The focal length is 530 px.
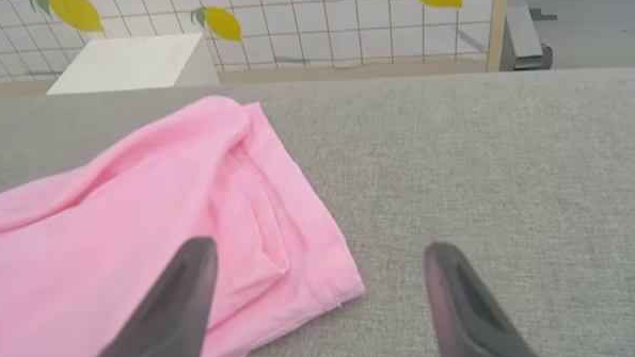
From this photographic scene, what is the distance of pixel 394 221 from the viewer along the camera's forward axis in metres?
0.238

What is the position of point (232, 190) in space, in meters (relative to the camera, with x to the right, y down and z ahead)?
(-0.039, 0.006, 0.241)

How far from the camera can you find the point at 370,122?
30.1cm

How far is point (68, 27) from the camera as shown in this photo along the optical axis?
906 mm

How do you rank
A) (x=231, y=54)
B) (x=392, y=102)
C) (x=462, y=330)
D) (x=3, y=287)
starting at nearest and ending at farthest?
(x=462, y=330), (x=3, y=287), (x=392, y=102), (x=231, y=54)

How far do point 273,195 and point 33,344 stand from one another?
0.112m

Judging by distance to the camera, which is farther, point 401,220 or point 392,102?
point 392,102

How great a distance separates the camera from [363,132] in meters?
0.293

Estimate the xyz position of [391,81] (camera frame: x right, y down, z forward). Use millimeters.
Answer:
(47, -61, 338)

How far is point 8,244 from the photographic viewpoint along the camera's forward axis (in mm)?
214

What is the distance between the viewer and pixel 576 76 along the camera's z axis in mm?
319

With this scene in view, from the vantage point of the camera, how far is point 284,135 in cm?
30.1

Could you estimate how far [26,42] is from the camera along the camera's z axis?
94.1 centimetres

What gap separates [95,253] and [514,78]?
0.833 feet

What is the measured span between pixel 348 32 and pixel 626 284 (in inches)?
27.19

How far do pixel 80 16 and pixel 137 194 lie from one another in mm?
779

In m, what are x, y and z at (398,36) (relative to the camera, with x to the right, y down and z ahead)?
(0.125, -0.216, 0.823)

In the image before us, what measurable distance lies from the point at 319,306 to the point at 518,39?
75.9 centimetres

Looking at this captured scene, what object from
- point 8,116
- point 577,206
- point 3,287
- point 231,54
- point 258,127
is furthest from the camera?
point 231,54

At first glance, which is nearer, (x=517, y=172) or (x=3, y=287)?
(x=3, y=287)

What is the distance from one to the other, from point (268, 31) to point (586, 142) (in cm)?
66.3

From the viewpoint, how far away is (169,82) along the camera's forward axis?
0.781m

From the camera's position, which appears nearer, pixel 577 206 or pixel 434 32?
pixel 577 206
